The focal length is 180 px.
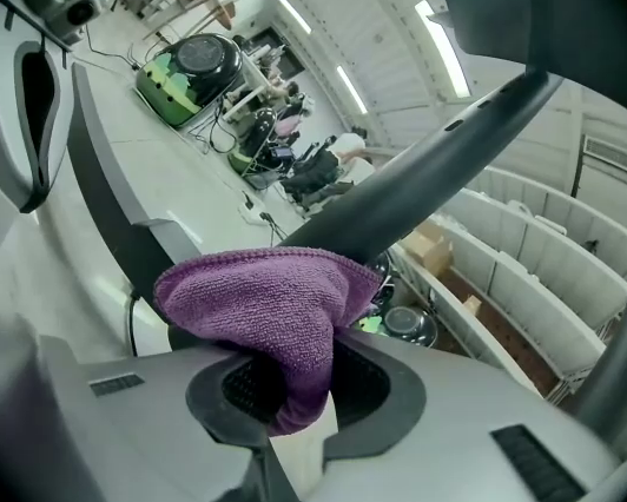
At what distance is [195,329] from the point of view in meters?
0.08

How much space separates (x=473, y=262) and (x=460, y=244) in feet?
0.59

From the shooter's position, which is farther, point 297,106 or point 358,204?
point 297,106

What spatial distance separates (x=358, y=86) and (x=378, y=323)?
199.89 inches

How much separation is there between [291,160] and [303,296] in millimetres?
1183

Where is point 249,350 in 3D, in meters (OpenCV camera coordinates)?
(-0.028, 0.044, 0.072)

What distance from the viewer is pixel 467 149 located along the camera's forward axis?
9.0 centimetres

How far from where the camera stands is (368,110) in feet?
12.15

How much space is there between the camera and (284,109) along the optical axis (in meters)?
2.23

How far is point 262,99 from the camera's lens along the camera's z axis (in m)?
2.15

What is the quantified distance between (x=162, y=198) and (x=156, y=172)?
0.09 metres

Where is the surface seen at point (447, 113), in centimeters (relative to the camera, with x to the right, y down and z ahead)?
(227.8, -227.0, 209.5)

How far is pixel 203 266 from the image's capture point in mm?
85

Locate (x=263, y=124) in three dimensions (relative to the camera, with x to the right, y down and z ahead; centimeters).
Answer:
(-29.1, -72.9, 86.9)

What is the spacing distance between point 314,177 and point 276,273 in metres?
2.44

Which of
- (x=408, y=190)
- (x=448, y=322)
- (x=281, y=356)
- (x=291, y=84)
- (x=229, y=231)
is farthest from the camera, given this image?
(x=291, y=84)

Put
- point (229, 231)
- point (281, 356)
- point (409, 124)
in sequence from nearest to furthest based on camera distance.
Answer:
1. point (281, 356)
2. point (229, 231)
3. point (409, 124)

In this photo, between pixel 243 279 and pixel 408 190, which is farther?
pixel 408 190

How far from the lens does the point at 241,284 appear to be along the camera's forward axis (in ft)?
0.26

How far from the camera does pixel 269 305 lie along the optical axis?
3.10 inches

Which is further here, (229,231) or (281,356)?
(229,231)

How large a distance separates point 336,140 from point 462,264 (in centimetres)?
218.6

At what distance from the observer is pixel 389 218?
10.5 cm
